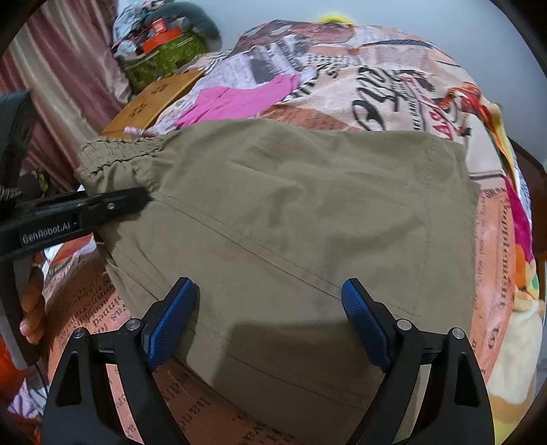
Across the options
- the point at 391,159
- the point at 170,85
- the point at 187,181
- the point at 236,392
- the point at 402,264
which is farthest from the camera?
the point at 170,85

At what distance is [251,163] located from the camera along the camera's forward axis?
16.3 centimetres

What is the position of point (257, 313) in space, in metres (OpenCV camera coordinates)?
(-0.005, 0.047, 0.111)

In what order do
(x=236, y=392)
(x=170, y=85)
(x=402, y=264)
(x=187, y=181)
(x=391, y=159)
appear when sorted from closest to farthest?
(x=236, y=392), (x=402, y=264), (x=187, y=181), (x=391, y=159), (x=170, y=85)

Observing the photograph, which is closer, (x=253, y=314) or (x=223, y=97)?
(x=253, y=314)

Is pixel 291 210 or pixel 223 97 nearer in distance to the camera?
pixel 291 210

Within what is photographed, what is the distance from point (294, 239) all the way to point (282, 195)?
3.5 centimetres

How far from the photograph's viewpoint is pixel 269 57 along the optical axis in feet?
1.515

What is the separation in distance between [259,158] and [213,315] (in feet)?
0.405

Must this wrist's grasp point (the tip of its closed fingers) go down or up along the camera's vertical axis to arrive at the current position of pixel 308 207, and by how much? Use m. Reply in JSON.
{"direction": "up", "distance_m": 0.051}

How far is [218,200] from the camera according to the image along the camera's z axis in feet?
0.487

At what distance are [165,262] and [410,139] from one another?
27.5 cm

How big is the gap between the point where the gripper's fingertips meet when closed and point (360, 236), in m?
0.069

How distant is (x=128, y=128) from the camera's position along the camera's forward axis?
32.2 centimetres

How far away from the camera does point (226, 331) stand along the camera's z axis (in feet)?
0.346

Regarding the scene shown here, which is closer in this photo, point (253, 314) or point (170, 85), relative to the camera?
point (253, 314)

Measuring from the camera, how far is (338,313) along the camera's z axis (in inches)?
4.27

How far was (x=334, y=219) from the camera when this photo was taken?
0.140 m

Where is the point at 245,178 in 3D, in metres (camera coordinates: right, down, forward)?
(-0.016, -0.037, 0.154)

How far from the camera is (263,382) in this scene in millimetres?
91

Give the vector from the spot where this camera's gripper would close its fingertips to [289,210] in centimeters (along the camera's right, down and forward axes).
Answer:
(1.4, -4.9, 1.5)

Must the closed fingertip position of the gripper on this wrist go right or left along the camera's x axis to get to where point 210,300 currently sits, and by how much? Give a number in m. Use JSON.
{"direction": "left", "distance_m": 0.034}

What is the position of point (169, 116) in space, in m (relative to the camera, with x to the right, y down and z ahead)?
(-0.230, -0.262, 0.407)

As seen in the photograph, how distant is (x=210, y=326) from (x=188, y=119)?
0.404 metres

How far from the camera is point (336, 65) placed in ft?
0.976

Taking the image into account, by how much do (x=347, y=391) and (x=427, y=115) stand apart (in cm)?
35.3

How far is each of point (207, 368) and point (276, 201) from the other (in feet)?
0.379
